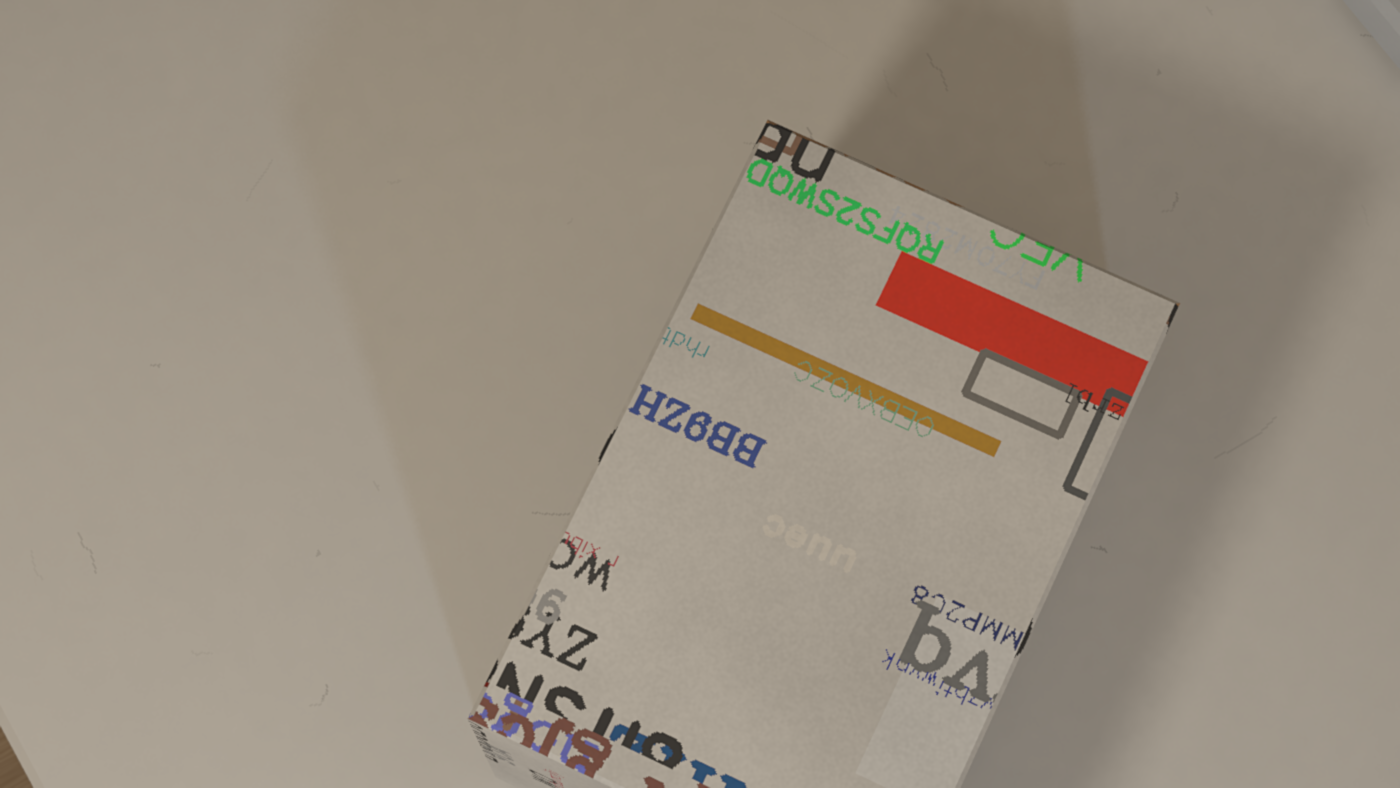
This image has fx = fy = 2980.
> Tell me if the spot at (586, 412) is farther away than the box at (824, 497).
Yes.
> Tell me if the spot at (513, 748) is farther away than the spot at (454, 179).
No.
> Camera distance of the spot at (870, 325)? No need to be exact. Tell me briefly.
Maybe 50 centimetres.
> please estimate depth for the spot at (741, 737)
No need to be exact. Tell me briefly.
It's 48 centimetres away.
